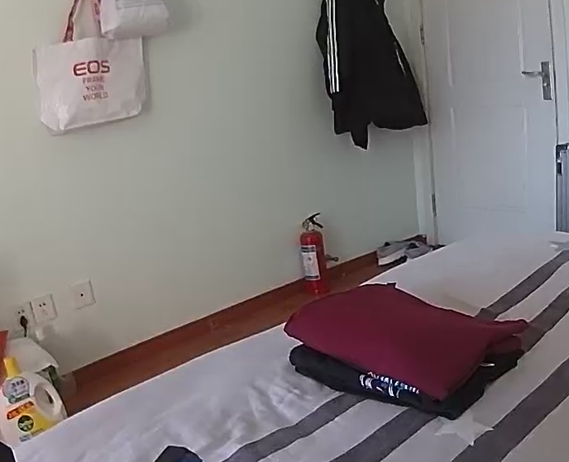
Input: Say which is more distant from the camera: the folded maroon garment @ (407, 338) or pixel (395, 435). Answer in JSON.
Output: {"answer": "folded maroon garment @ (407, 338)"}
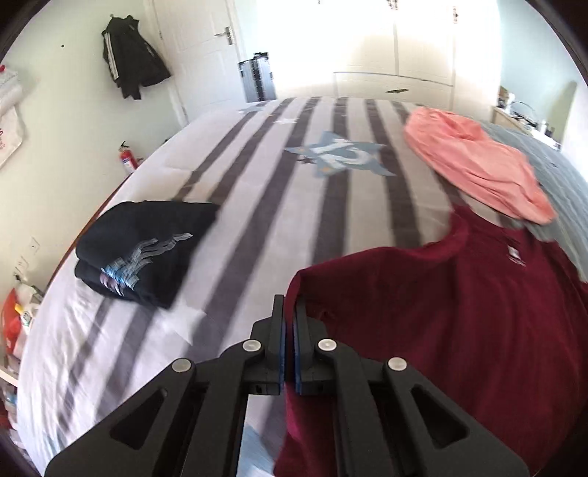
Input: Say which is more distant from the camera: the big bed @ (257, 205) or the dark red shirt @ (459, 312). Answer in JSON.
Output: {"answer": "big bed"}
